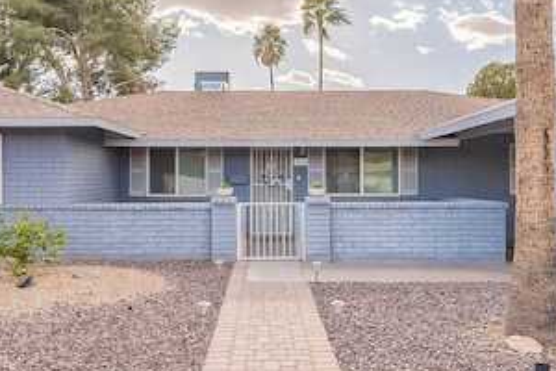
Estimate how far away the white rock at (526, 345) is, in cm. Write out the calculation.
Endpoints: (505, 341), (543, 349)
Real size: about 36.8 cm
Size in the image = sqrt((543 - 505)^2 + (349 - 341)^2) = 39 px
Focal length: about 500 px
Distance from the camera = focal length * real size / size in the image = 500 * 36.8 / 39 = 471.8 cm
